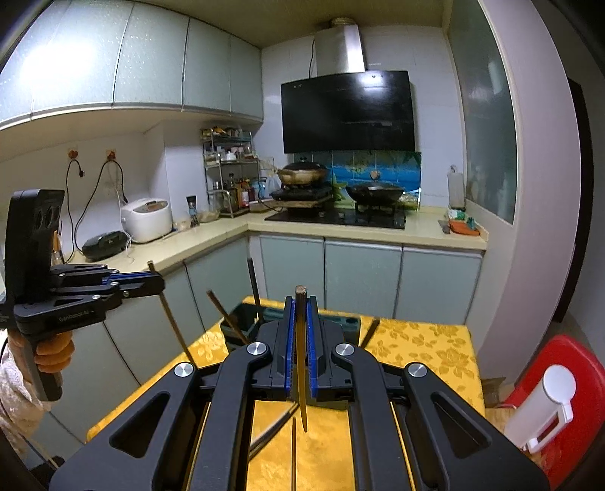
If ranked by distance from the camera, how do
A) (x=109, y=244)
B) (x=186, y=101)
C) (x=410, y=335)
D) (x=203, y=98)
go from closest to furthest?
1. (x=410, y=335)
2. (x=109, y=244)
3. (x=186, y=101)
4. (x=203, y=98)

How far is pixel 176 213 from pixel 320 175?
86.4 centimetres

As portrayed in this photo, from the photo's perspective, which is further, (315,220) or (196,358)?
(315,220)

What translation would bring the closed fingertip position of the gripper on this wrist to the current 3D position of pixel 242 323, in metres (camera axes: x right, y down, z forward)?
(-0.104, 0.098, 0.266)

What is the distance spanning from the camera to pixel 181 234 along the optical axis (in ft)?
3.701

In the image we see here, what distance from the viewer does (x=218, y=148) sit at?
51.43 inches

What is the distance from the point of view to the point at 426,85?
1047 mm

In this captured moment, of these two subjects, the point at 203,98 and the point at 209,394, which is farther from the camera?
the point at 203,98

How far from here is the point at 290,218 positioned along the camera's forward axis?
4.175 ft

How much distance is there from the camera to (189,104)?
976mm

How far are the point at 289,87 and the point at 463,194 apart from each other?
4.259ft

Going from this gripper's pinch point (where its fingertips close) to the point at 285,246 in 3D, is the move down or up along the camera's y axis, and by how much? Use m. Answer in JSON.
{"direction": "up", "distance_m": 0.043}

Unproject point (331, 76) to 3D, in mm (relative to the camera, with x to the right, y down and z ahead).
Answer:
(198, -1082, 1167)

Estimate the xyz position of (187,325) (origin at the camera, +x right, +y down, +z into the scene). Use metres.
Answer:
(-0.506, 0.346, 0.917)

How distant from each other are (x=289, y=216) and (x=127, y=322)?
3.248 feet

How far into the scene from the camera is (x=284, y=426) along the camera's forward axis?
306 mm

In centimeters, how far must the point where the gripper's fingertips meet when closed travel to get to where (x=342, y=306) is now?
110.0

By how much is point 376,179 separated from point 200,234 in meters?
0.953

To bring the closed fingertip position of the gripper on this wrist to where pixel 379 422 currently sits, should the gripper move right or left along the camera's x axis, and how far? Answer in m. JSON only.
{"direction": "right", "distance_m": 0.019}

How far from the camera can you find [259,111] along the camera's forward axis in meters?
1.524

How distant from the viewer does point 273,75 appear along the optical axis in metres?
1.424

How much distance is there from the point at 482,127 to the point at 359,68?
833 mm

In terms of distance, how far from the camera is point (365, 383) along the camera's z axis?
61 millimetres

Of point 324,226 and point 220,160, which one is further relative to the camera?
point 220,160

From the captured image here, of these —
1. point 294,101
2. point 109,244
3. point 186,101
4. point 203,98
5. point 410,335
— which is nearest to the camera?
point 410,335

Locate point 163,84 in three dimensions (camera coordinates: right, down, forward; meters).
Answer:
(-0.678, -0.815, 0.791)

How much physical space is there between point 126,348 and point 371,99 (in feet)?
5.662
